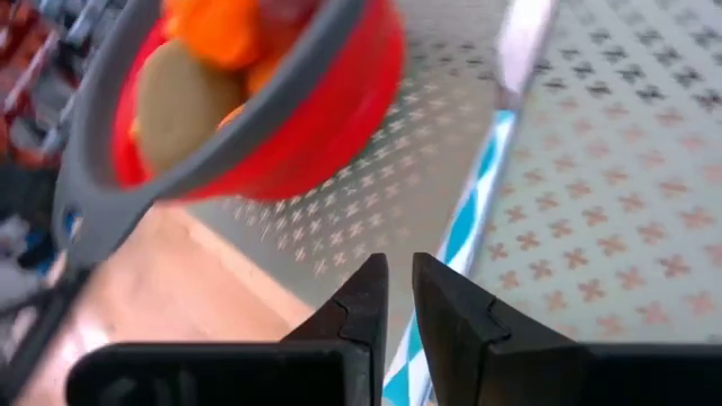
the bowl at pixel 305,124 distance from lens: 5 in
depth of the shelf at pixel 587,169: 5 in
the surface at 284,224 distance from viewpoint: 8 in
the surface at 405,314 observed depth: 6 in
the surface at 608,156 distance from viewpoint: 5 in
